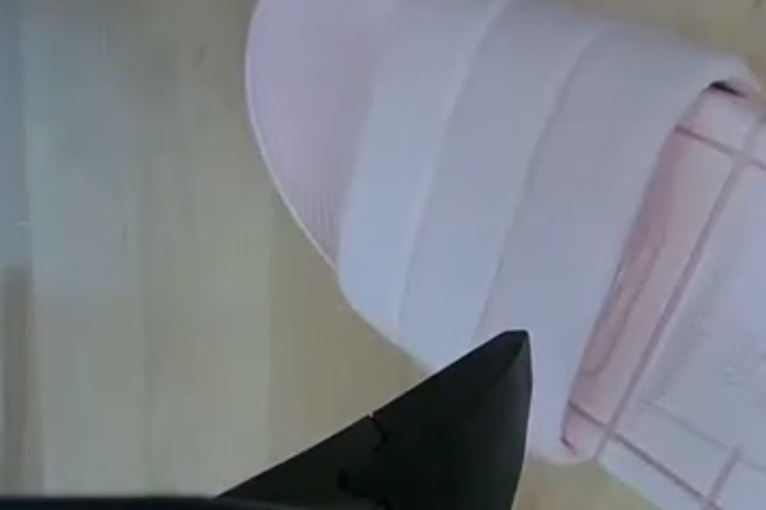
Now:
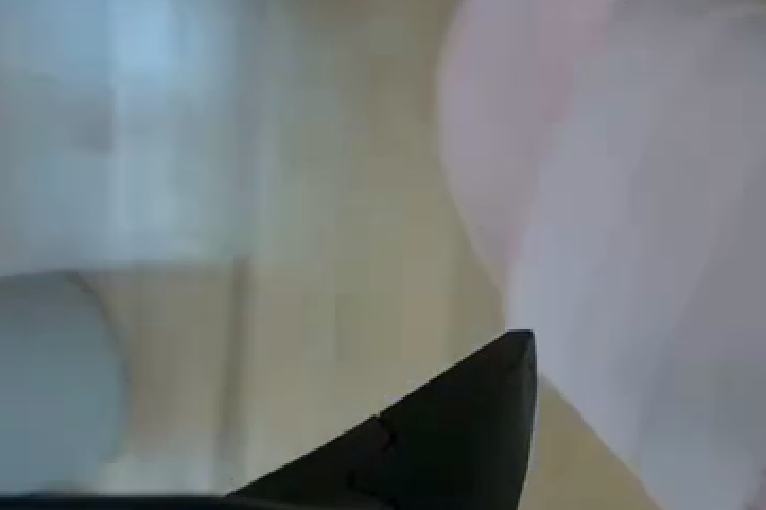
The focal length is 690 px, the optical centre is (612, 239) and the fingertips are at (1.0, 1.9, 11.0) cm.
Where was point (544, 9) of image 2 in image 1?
out of view
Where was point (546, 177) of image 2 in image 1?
[365, 150]
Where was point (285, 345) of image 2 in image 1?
[82, 357]
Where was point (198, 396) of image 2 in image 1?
out of view
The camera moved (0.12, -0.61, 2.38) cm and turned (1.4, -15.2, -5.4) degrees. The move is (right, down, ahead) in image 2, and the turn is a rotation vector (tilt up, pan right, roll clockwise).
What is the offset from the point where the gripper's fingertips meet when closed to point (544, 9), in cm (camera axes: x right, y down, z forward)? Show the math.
In image 1: out of view, so can't triangulate
Depth by eye ≈ 16.5 cm
Right of the camera = (x − centre x) × depth ÷ focal length = (544 − 612) × 16.5 ÷ 690 = -1.6 cm
Down from the camera = (y − centre y) × depth ÷ focal length = (9 − 239) × 16.5 ÷ 690 = -5.5 cm
From the fingertips = (right, down, depth) − fingertips = (-1.6, -5.5, 16.5) − (1.0, 1.9, 11.0) = (-2.6, -7.4, 5.5) cm
Between the fingers? no
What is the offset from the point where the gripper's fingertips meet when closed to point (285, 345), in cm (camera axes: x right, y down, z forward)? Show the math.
In image 1: (82, 357)
Lens distortion: small, but there's too little parallax to triangulate reliably
Depth by eye ≈ 25.7 cm
Right of the camera = (x − centre x) × depth ÷ focal length = (285 − 612) × 25.7 ÷ 690 = -12.2 cm
Down from the camera = (y − centre y) × depth ÷ focal length = (345 − 239) × 25.7 ÷ 690 = 3.9 cm
From the fingertips = (right, down, depth) − fingertips = (-12.2, 3.9, 25.7) − (1.0, 1.9, 11.0) = (-13.2, 2.0, 14.7) cm
Between the fingers? no
